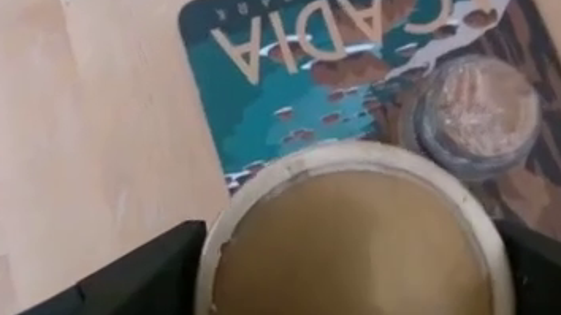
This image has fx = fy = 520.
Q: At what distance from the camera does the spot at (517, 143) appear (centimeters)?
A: 15.1 centimeters.
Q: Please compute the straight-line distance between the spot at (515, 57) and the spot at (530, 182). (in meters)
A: 0.054 meters.
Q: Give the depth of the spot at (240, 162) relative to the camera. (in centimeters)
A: 20.7 centimeters.
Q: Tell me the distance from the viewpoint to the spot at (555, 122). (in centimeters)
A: 21.2 centimeters.
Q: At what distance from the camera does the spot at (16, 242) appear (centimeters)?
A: 21.0 centimeters.
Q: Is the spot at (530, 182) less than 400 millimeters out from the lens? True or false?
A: True.
